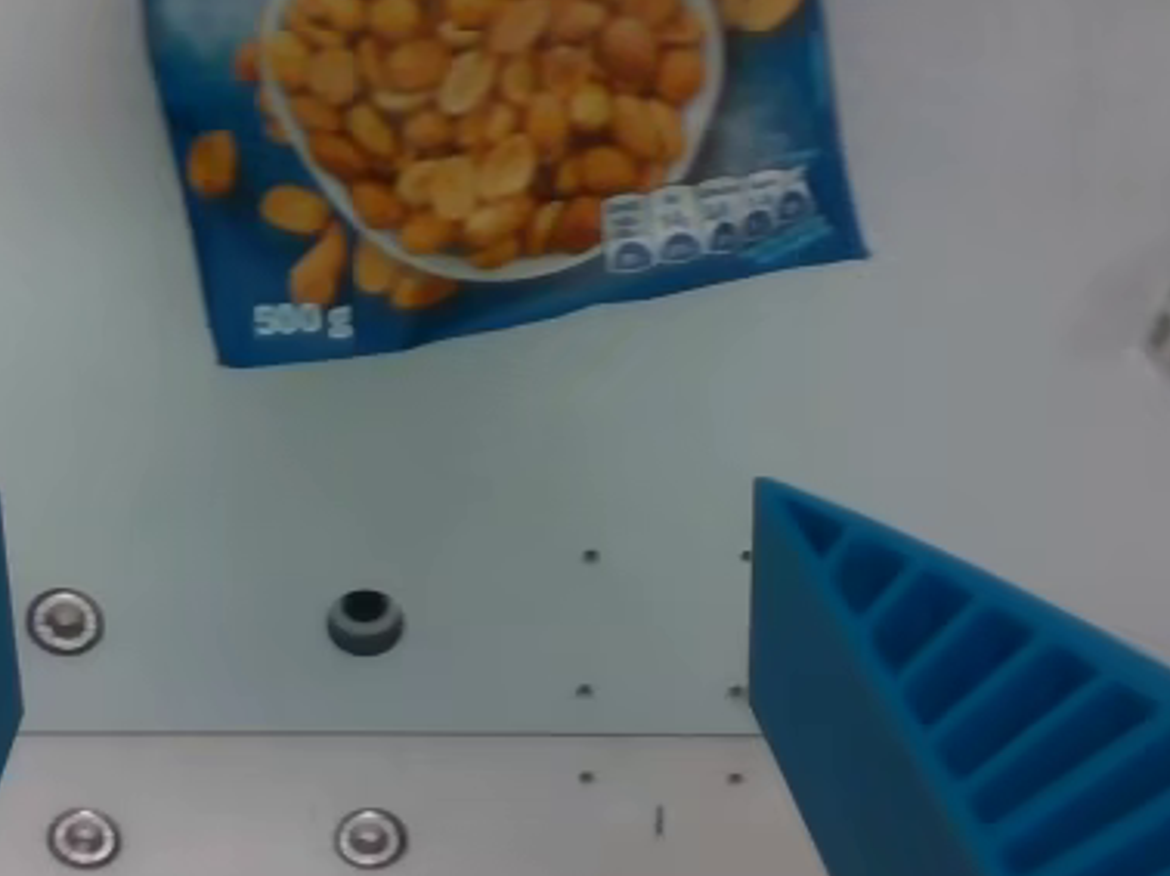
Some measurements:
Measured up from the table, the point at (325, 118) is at two centimetres.
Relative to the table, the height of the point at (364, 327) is two centimetres.
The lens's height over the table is thirty-nine centimetres.
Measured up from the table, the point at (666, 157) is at three centimetres.
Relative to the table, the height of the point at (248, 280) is two centimetres.
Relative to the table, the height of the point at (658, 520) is zero centimetres.
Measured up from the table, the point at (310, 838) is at zero centimetres.
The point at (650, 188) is three centimetres above the table.
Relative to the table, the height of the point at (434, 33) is three centimetres.
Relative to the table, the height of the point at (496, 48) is three centimetres.
